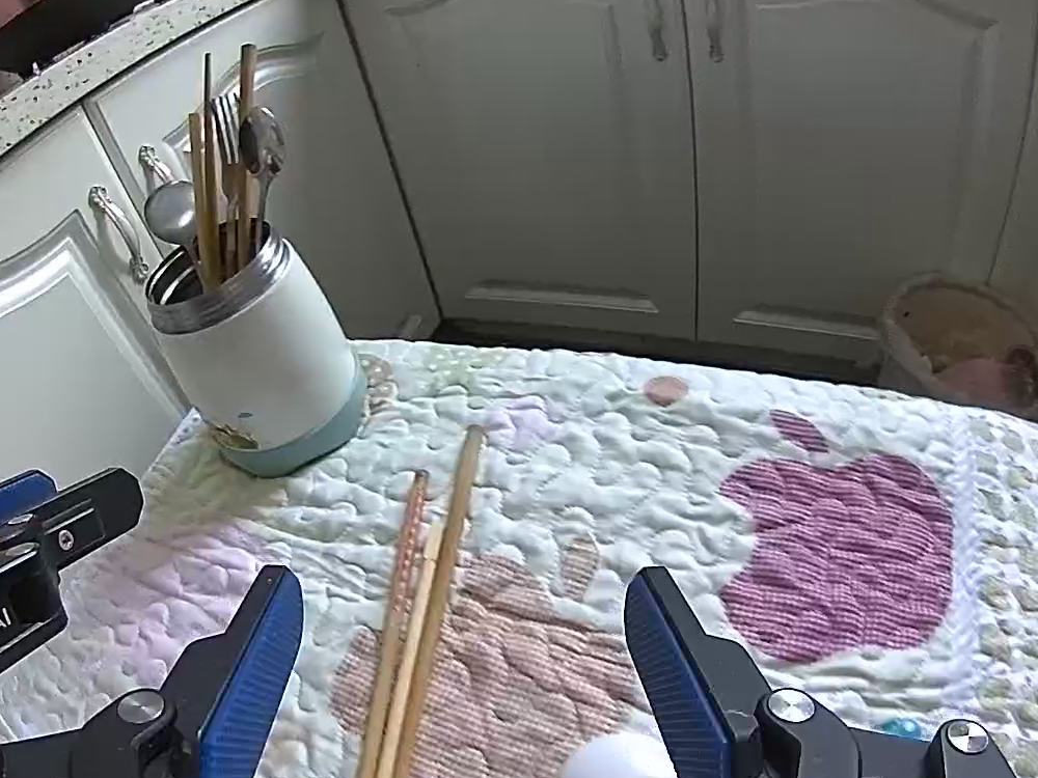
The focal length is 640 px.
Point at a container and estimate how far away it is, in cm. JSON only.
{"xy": [261, 357], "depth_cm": 32.5}
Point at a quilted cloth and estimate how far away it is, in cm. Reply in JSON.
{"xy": [918, 562], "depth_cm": 24.1}
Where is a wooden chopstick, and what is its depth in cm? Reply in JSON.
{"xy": [405, 562], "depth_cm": 30.6}
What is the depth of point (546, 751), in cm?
23.5
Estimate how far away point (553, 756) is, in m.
0.233
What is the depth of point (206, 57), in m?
0.569
